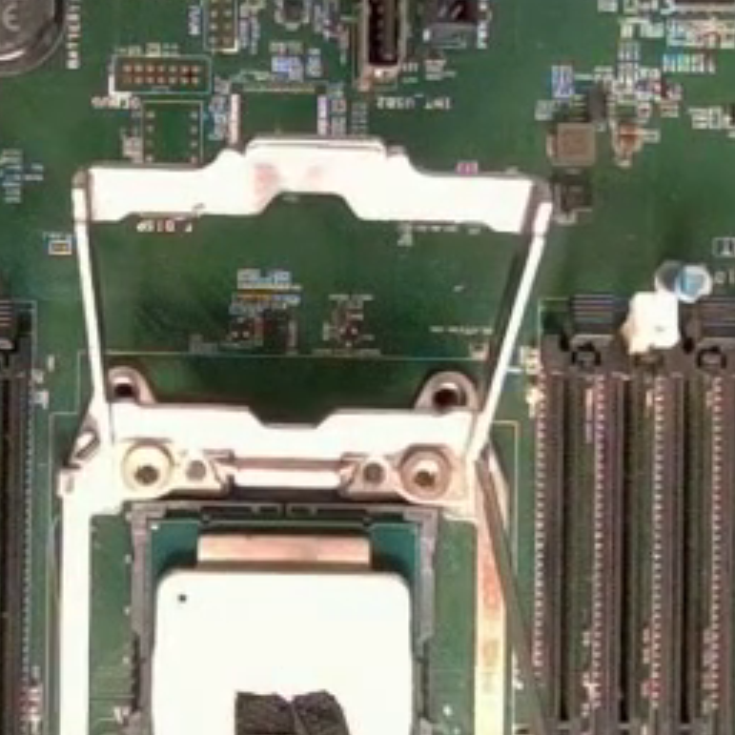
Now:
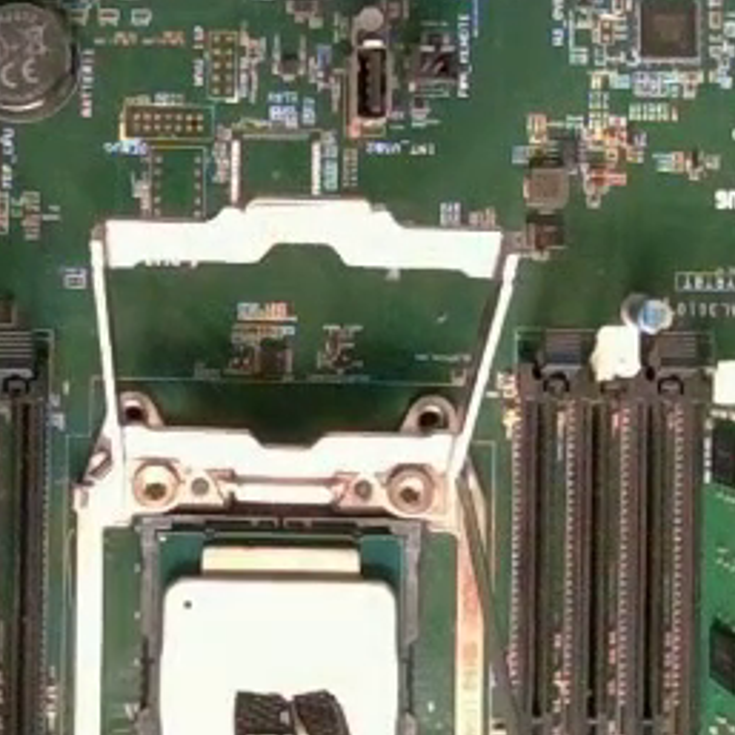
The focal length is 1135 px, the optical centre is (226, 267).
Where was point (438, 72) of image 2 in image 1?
[456, 17]
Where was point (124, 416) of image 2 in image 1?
[112, 392]
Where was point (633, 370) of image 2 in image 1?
[670, 341]
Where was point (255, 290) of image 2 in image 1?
[257, 254]
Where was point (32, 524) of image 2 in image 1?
[13, 511]
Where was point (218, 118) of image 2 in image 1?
[216, 70]
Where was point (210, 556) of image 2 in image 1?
[206, 545]
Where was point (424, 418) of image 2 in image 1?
[440, 396]
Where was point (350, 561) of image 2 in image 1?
[359, 551]
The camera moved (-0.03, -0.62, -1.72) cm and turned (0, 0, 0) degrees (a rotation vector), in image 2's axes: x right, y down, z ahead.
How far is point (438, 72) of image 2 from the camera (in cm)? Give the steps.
In image 1: (456, 17)
Lens distortion: small
Without the rotation = (456, 17) rotated by (0, 0, 0) degrees = (456, 17)
Disparity in y = 17 − 72 = -55 px
Pixels from centre = 17 − 267 = -250 px
Depth = (focal length × move down − pixels from centre × move ahead) ÷ disparity = (1135 × (-0.62) − (-250) × (-1.72)) ÷ (-55) = (-703.7 − 430) ÷ (-55) = -1133.7 ÷ (-55) = 20.6 cm
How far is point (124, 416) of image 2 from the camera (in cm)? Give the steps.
In image 1: (112, 392)
Lens distortion: small
Without the rotation = (112, 392) rotated by (0, 0, 0) degrees = (112, 392)
Disparity in y = 392 − 416 = -24 px
Pixels from centre = 392 − 267 = 125 px
Depth = (focal length × move down − pixels from centre × move ahead) ÷ disparity = (1135 × (-0.62) − 125 × (-1.72)) ÷ (-24) = (-703.7 − (-215)) ÷ (-24) = -488.7 ÷ (-24) = 20.4 cm
